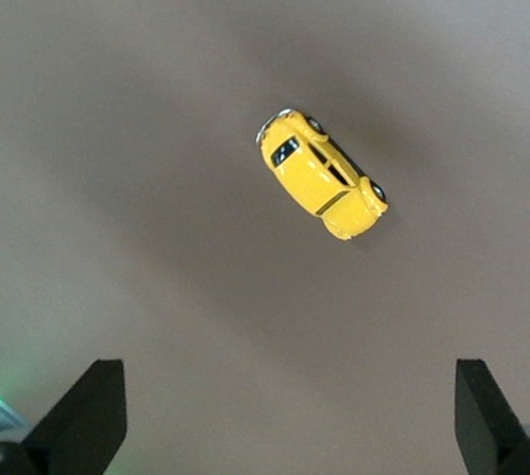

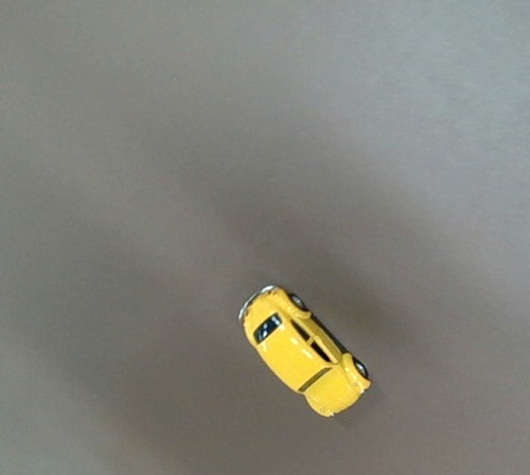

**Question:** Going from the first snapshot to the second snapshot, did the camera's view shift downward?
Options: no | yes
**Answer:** no

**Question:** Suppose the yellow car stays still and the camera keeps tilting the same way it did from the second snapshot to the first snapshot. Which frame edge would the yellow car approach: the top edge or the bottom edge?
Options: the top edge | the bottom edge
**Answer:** the top edge

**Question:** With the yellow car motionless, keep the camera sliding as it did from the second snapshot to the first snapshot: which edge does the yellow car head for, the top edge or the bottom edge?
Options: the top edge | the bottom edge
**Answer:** the top edge

